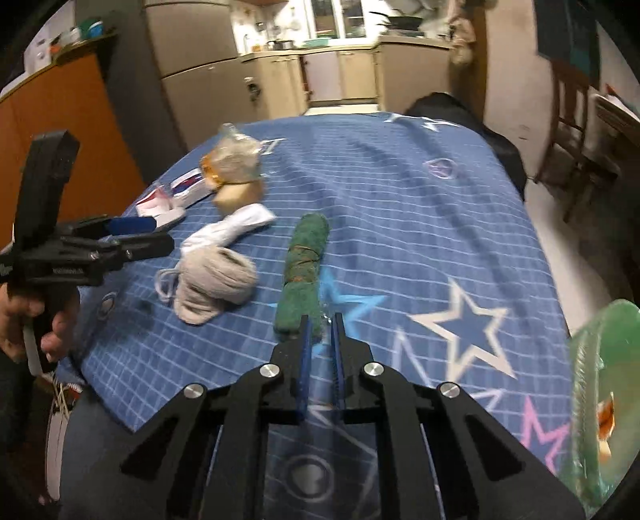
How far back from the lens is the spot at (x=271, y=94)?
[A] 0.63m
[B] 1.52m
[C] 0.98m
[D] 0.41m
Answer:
[B] 1.52m
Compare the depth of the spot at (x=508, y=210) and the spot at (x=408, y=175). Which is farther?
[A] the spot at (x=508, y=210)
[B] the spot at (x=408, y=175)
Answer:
[B] the spot at (x=408, y=175)
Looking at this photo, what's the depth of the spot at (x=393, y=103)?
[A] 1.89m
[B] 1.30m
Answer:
[B] 1.30m
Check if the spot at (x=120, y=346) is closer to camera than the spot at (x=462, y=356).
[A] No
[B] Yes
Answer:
[A] No
